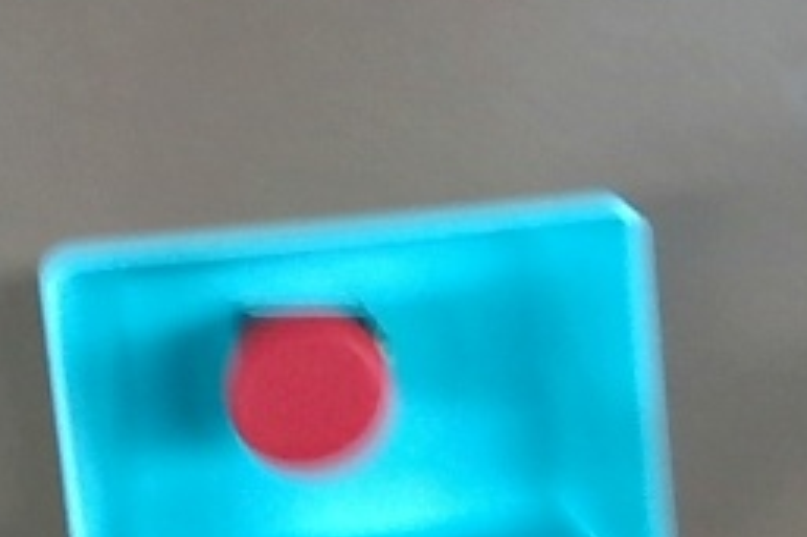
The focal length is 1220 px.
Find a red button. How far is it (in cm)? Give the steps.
Pixel: (303, 397)
Edges: (227, 390), (390, 390)
Apparent size = 390 - 227 = 163 px
True size: about 3.8 cm
Depth = focal length * true size / apparent size = 1220 * 3.8 / 163 = 28.4 cm
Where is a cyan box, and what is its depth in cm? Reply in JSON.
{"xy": [89, 485], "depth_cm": 29.7}
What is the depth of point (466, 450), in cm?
36.6
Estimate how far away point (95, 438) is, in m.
0.309
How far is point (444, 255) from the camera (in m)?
0.364
